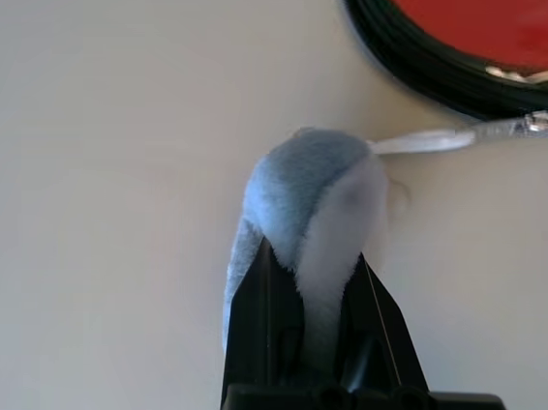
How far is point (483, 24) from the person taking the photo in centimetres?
15.6

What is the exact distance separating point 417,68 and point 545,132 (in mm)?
57

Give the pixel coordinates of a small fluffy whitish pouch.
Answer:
(298, 178)

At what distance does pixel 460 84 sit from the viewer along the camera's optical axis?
159 mm

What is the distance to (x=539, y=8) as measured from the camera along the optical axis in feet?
0.50

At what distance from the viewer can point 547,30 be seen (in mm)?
150

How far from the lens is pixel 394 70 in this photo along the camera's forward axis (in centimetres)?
16.9

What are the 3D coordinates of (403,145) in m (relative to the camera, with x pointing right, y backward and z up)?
(0.056, -0.167, 0.026)

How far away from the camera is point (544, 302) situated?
149 millimetres

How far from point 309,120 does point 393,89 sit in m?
0.04

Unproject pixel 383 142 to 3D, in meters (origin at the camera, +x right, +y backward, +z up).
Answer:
(0.047, -0.165, 0.027)

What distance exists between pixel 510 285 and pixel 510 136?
6.1cm

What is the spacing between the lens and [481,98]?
15.7cm

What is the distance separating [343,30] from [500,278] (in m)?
0.13

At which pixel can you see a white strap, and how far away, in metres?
[423,140], 0.165 metres

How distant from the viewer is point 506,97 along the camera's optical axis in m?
0.15
